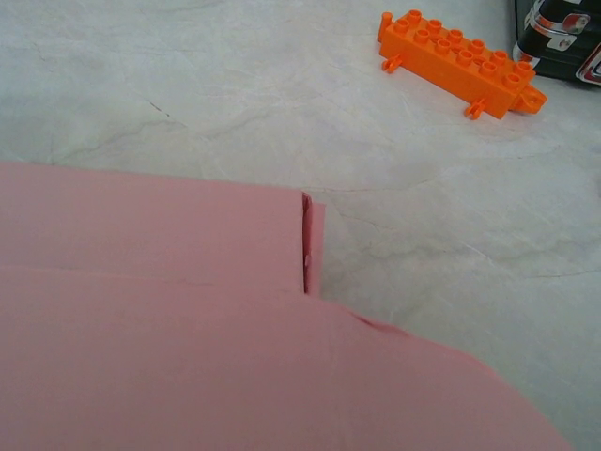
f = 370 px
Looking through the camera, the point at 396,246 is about 18.3 cm away.
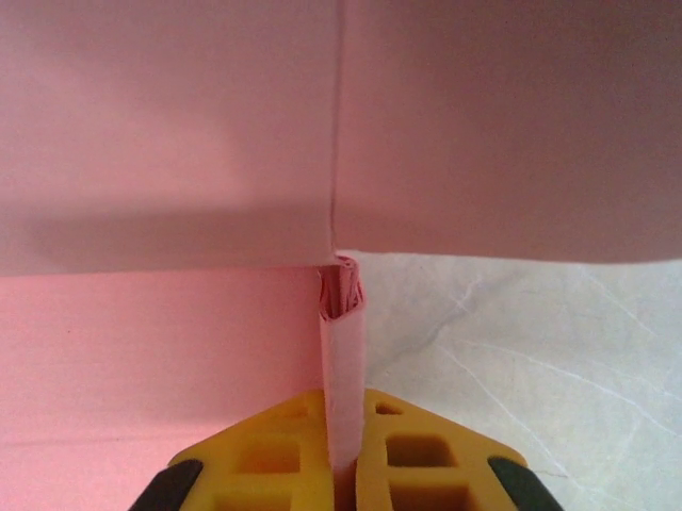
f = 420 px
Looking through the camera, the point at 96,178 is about 9.2 cm away.
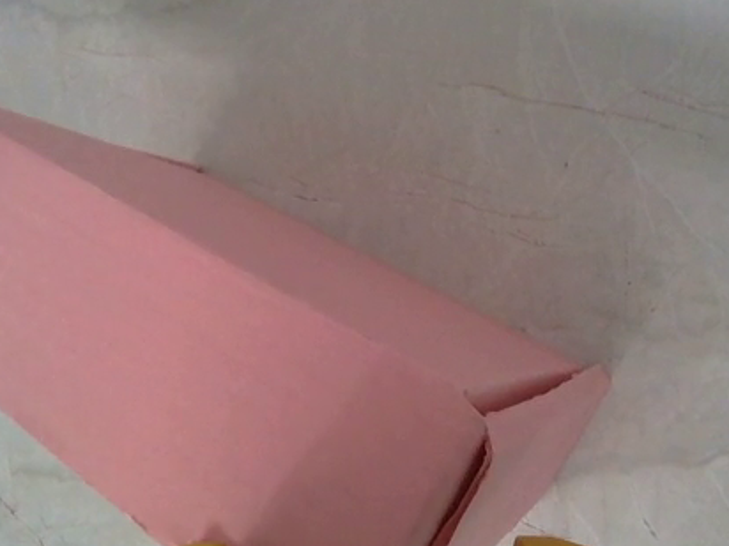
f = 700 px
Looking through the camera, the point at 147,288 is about 11.6 cm away.
